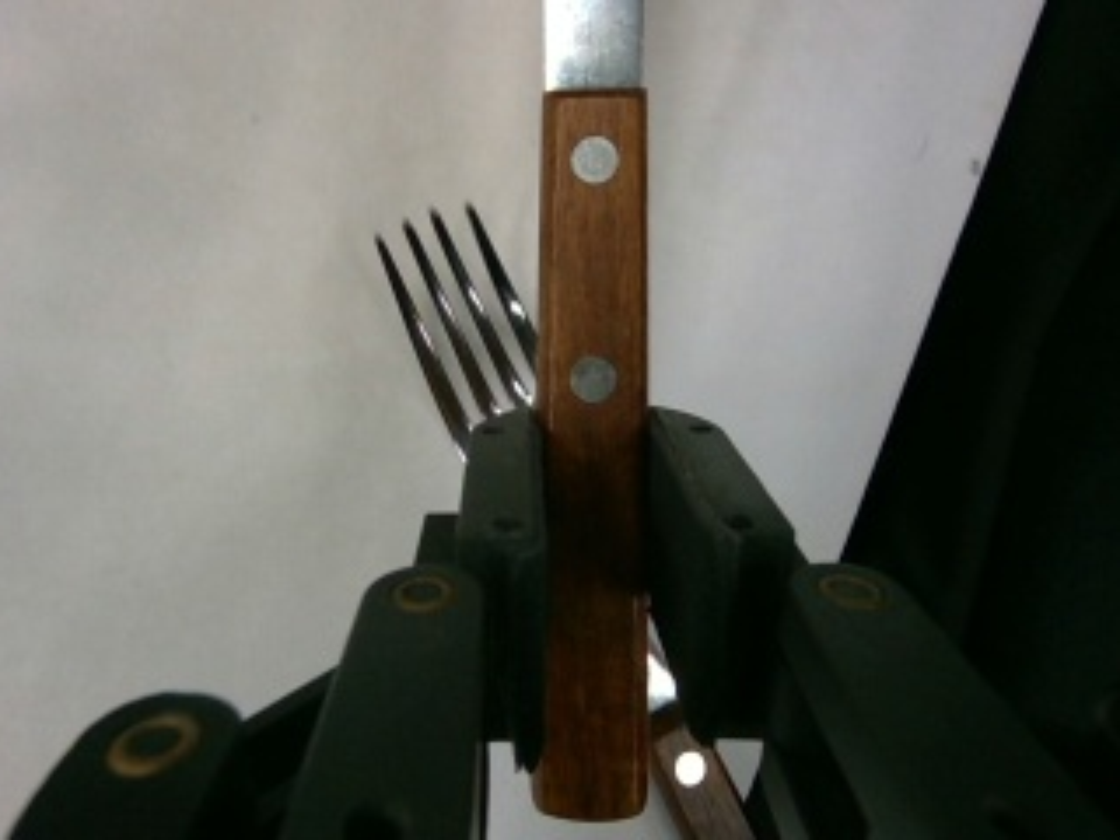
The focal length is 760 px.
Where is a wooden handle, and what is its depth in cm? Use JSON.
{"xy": [593, 204], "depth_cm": 8.6}
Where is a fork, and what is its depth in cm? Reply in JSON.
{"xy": [701, 796], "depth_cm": 14.8}
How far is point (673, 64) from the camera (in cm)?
15.6
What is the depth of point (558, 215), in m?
0.086
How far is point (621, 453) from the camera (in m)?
0.090
